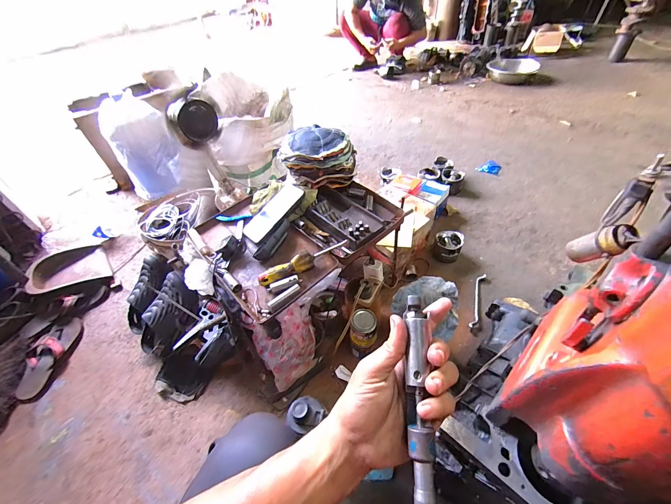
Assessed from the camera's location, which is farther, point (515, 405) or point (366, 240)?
point (366, 240)

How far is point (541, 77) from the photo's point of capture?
210.1cm

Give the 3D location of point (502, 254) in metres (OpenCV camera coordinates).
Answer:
(0.605, 0.008, 1.087)

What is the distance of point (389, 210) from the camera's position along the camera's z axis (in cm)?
73.8

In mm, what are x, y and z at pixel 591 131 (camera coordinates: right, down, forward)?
(1407, -663, 1648)

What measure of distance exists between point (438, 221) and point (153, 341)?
1076 millimetres

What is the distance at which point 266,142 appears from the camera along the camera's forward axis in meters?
0.957

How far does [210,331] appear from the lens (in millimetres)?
759

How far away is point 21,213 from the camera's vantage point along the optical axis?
4.132 ft

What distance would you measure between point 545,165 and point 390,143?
77.1cm

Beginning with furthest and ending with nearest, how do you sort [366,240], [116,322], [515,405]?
1. [116,322]
2. [366,240]
3. [515,405]

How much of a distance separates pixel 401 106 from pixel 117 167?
1.708 meters

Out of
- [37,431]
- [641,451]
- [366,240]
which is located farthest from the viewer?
[37,431]

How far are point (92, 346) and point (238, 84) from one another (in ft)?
3.314

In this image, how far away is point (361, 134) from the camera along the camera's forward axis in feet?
5.879

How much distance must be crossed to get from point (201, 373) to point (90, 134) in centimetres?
120.0

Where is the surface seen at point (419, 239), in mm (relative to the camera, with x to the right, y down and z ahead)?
(292, -45, 1043)

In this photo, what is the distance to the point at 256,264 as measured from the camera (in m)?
0.665

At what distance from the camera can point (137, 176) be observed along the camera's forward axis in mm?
1378

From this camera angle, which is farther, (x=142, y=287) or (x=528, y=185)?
(x=528, y=185)

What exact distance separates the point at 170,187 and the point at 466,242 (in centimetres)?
134.7

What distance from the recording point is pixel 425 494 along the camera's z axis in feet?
0.757

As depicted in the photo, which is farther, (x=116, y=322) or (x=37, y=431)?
(x=116, y=322)
